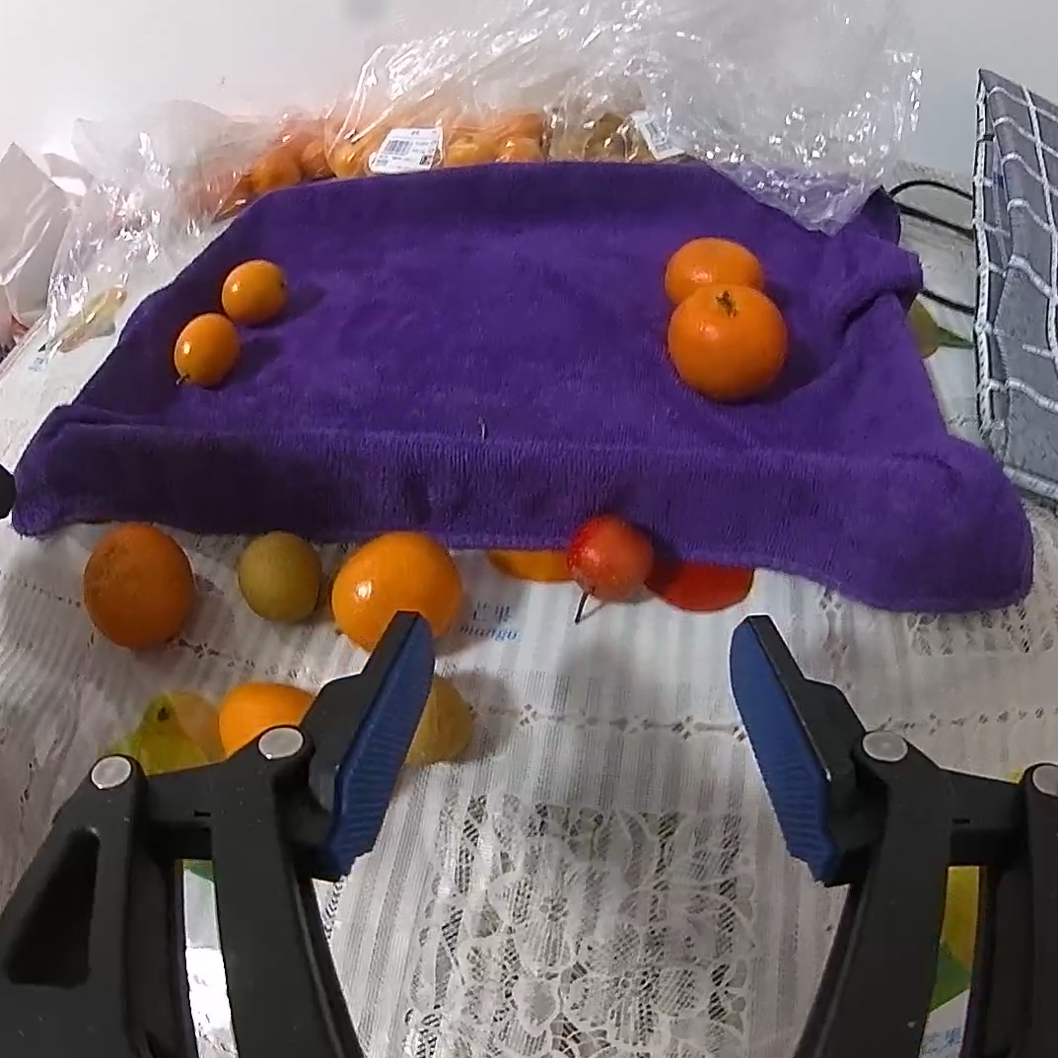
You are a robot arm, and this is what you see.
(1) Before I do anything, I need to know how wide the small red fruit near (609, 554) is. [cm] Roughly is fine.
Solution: 2
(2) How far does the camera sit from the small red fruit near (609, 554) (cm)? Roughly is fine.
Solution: 16
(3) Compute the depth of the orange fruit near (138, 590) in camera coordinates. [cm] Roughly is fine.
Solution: 15
